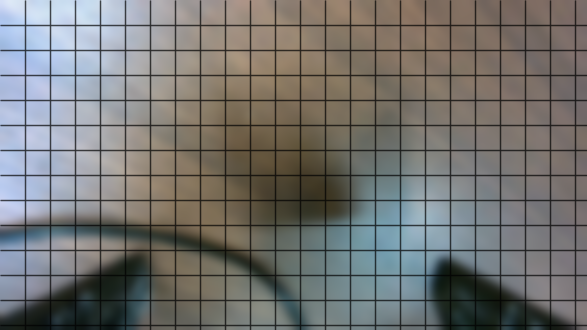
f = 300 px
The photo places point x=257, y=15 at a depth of 8.8 centimetres.
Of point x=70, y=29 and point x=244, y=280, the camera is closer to point x=70, y=29.
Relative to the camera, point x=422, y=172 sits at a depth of 11.9 centimetres.
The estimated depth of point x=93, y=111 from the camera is 8.3 centimetres.
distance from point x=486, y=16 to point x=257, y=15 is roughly 8.5 centimetres
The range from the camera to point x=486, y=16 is 10.9 centimetres.
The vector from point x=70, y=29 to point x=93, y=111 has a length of 2.1 centimetres.
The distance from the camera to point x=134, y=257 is 8.9 centimetres.
